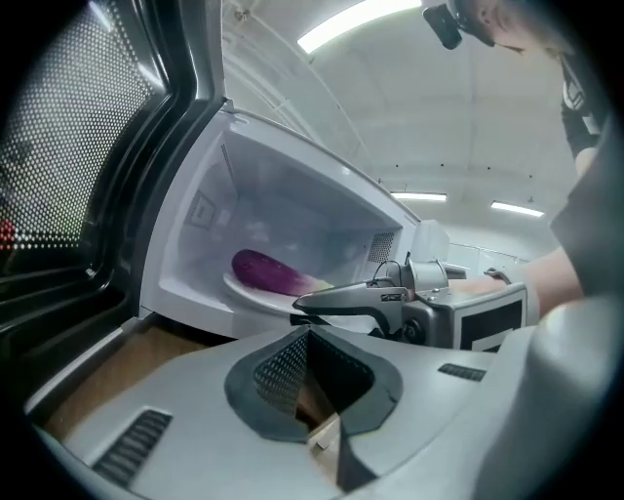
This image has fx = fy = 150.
- depth at the point at <190, 183>: 0.114 metres
- distance camera to the point at <240, 162>: 0.175 metres
- the point at <198, 208> range from camera: 0.199 metres
- the point at <270, 123> observed depth: 0.131 metres
